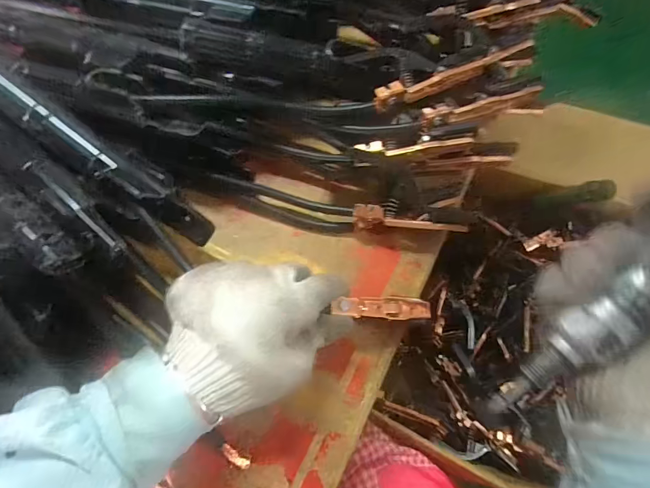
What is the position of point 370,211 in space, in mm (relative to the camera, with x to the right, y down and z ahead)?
(38, -27, 316)

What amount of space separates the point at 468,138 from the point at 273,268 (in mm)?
192

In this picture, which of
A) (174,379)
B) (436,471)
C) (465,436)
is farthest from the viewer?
(465,436)

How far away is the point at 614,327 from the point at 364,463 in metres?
0.267

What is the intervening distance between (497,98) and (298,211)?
0.632 feet

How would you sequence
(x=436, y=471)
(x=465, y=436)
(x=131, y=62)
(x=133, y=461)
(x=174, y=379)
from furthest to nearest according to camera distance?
(x=465, y=436)
(x=436, y=471)
(x=131, y=62)
(x=174, y=379)
(x=133, y=461)

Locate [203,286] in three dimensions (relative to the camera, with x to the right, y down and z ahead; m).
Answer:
(-0.073, 0.026, 0.229)

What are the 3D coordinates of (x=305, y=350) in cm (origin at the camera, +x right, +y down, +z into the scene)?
(-1.2, 6.7, 24.1)

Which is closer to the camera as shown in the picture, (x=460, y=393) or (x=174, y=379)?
(x=174, y=379)

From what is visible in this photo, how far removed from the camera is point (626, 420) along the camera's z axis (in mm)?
233

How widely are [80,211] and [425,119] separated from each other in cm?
26.2

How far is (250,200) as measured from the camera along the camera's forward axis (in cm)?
34.4

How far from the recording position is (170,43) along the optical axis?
0.297 meters

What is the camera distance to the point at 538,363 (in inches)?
9.67

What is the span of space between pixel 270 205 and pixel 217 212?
47 millimetres

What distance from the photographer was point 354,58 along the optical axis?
0.320 metres

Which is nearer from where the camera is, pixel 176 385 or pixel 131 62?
pixel 176 385

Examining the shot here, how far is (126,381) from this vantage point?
20.9 centimetres

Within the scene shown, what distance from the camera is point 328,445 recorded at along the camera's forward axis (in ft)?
0.952

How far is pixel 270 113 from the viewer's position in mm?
342

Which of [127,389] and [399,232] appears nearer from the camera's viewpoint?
[127,389]

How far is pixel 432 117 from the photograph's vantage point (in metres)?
0.308

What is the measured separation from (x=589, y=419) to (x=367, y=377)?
0.150 meters
